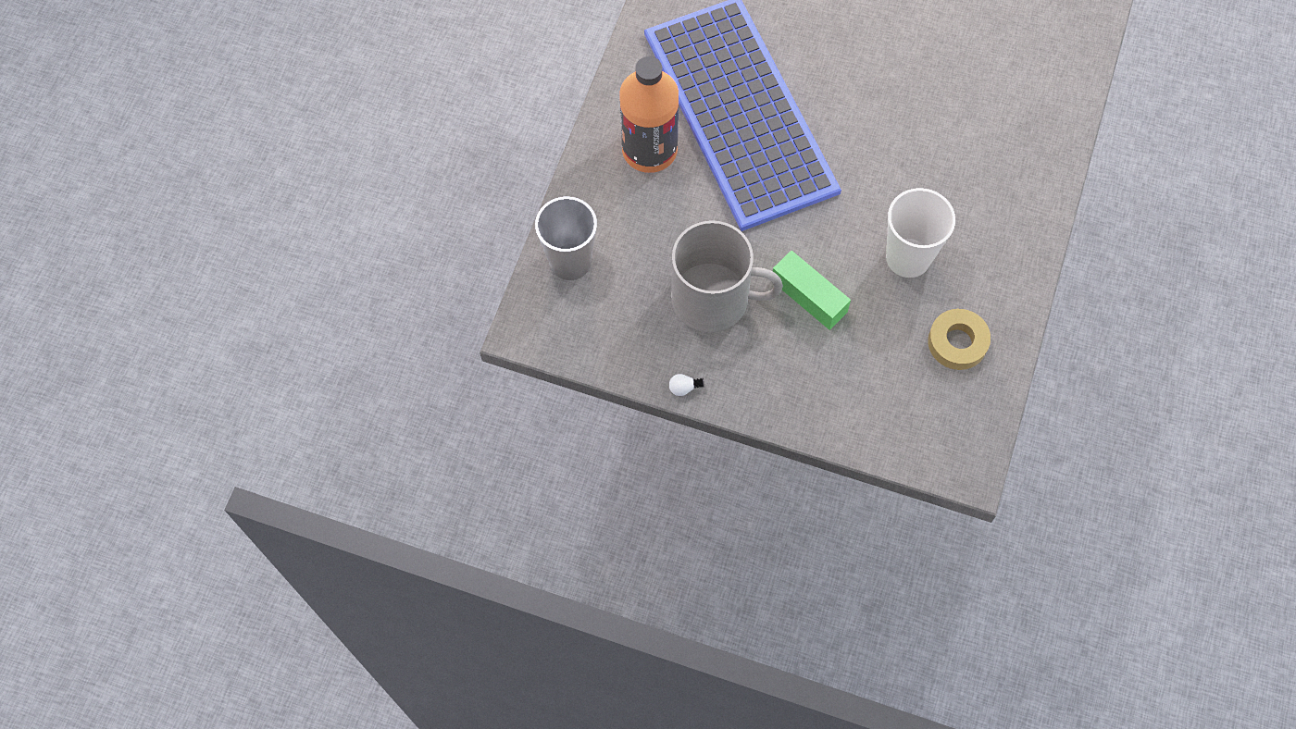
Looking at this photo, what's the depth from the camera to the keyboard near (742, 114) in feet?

6.2 feet

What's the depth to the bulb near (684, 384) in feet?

5.7 feet

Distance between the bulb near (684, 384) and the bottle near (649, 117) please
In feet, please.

1.0 feet

